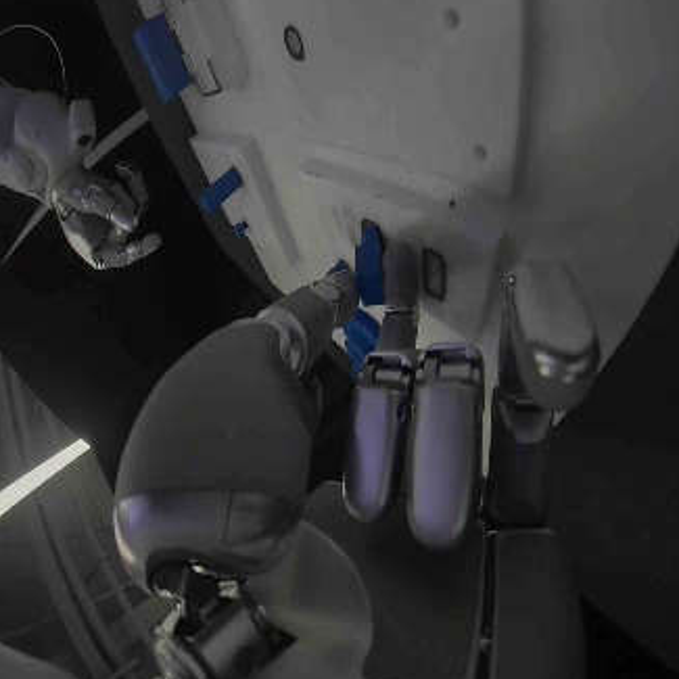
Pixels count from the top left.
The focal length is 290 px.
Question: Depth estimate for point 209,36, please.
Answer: About 4.4 inches.

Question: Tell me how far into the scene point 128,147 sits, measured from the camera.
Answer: About 33.6 inches.

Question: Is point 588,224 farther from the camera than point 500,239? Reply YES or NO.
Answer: NO.

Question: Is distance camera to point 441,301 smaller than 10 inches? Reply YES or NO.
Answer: YES.

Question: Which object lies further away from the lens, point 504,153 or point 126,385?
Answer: Point 126,385.

